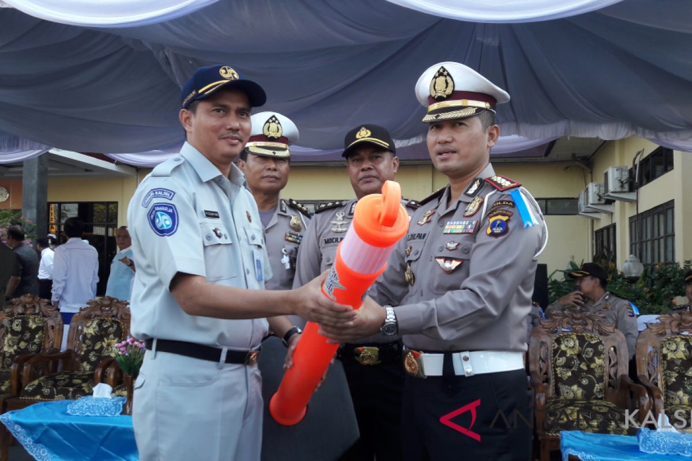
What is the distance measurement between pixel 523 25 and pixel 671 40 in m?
0.80

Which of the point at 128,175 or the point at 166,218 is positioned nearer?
the point at 166,218

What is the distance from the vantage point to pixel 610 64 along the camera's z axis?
3.74 m

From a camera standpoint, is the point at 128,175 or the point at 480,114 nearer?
the point at 480,114

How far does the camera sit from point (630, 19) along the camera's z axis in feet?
9.80

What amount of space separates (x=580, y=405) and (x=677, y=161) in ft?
15.5

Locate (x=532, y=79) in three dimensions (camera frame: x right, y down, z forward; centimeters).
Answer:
(129, -104, 411)

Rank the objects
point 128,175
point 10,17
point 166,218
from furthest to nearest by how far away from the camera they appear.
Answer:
point 128,175
point 10,17
point 166,218

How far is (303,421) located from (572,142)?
971 centimetres

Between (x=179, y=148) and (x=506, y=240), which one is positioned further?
(x=179, y=148)

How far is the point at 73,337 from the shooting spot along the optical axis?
452 cm

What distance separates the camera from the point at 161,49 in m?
3.52

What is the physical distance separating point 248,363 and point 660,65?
3268 millimetres

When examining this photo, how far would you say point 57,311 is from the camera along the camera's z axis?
15.4 feet

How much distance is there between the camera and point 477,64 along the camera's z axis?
4.03 m

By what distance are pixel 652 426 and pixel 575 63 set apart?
2200 mm

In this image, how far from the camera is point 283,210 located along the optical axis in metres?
3.16

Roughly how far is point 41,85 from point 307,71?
1879mm

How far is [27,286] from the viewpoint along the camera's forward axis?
23.1ft

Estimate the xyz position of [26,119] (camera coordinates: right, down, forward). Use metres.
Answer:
(-2.53, -0.88, 4.71)

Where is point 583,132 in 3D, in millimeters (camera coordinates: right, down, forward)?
(1771, -730, 4449)

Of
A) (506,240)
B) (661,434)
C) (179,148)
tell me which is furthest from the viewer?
(179,148)

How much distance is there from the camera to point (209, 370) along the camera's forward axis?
5.00 ft
